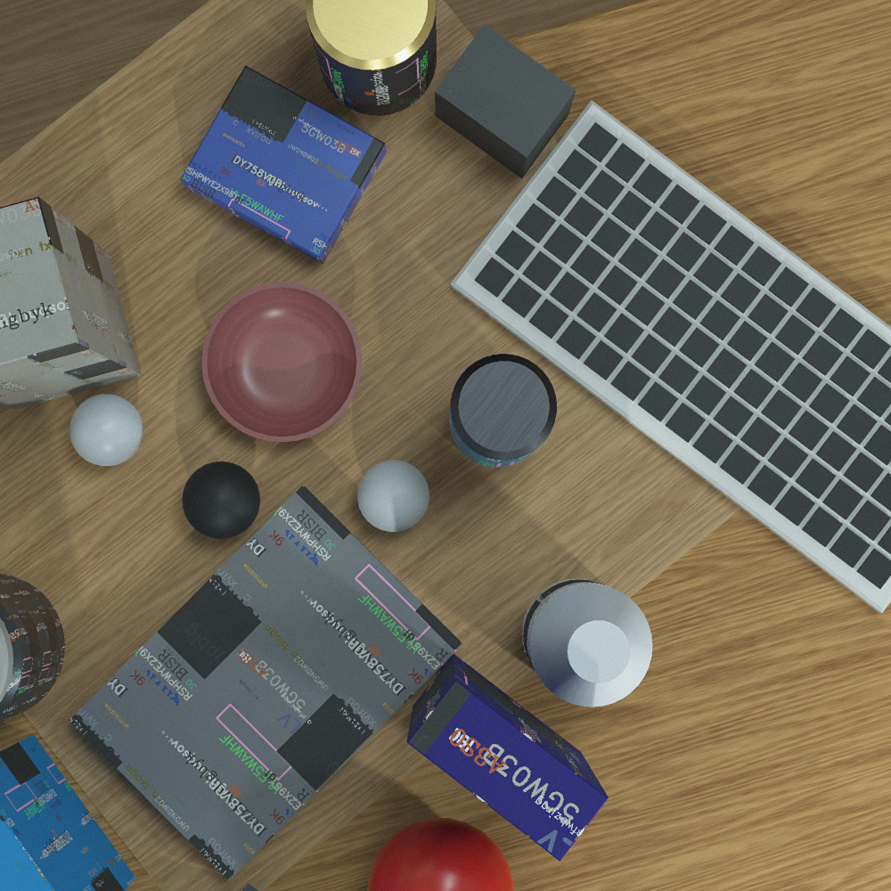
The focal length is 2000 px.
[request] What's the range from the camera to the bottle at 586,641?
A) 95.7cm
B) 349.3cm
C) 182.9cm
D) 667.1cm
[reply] A
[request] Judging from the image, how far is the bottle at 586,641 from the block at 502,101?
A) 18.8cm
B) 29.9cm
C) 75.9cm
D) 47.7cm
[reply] B
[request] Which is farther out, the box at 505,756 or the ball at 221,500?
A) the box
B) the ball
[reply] B
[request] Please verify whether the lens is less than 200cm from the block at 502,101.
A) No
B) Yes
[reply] B
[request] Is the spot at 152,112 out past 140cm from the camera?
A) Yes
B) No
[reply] B
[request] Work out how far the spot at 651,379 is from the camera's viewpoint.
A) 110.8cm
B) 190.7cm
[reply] A
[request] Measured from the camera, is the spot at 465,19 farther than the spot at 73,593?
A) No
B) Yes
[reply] B
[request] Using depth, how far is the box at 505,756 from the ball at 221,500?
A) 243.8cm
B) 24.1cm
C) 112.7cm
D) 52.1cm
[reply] B
